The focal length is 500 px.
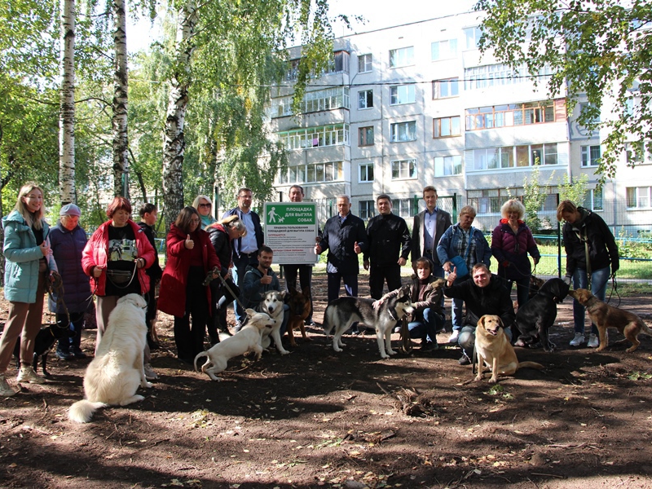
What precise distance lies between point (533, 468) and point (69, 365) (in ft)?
16.3

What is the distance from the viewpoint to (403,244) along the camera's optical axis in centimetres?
744

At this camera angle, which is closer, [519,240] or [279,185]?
[519,240]

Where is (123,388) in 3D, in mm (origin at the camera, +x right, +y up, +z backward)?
(-1812, -1287, -4501)

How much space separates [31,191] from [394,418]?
4073 millimetres

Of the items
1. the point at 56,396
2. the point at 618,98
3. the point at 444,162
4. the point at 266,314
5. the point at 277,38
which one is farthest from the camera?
the point at 444,162

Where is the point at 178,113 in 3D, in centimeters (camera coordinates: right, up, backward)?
(-308, 274, -1053)

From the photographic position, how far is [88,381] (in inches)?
175

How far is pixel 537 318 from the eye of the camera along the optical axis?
20.0ft

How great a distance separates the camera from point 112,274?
5.06m

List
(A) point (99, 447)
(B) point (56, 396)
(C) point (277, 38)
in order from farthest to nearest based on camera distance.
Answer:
(C) point (277, 38) → (B) point (56, 396) → (A) point (99, 447)

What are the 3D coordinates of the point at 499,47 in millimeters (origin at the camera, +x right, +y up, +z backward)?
(4034, 4584, -11733)

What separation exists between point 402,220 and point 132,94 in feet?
93.3

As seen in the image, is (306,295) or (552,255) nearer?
(306,295)

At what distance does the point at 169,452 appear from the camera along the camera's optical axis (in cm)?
375

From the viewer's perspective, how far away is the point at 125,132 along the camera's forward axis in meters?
10.2

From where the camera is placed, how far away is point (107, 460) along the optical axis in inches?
142

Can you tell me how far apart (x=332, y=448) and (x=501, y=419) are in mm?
1539

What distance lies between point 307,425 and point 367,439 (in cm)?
56

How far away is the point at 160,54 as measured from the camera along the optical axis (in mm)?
24909

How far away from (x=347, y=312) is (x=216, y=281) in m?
1.69

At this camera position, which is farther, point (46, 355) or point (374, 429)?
point (46, 355)

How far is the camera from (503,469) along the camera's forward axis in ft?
11.2
